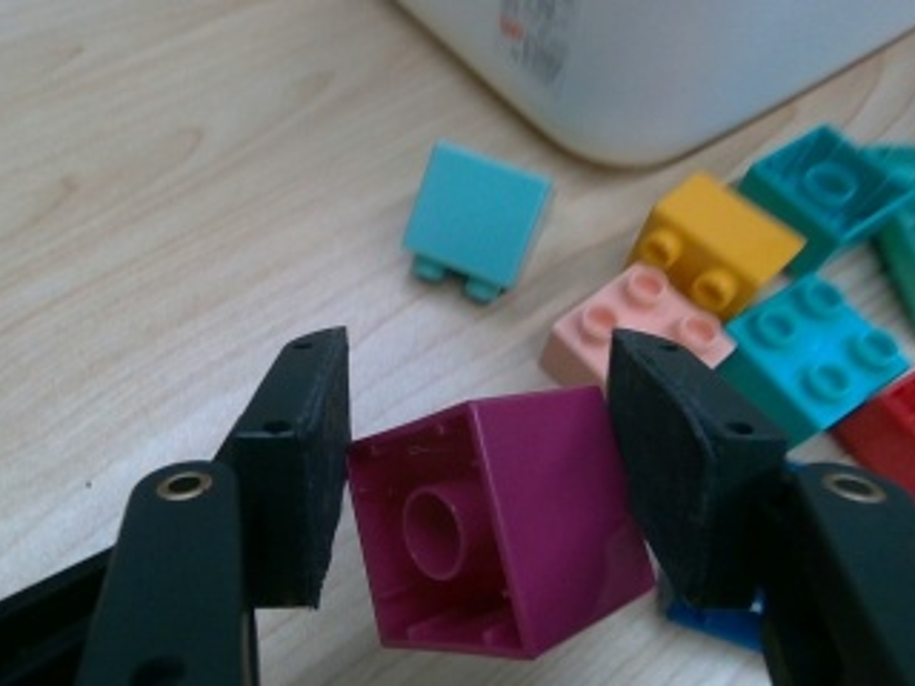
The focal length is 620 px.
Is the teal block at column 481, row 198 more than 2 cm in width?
yep

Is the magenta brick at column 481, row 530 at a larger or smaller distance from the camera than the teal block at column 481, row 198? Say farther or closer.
closer

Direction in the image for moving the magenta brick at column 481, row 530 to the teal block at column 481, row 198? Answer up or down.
up

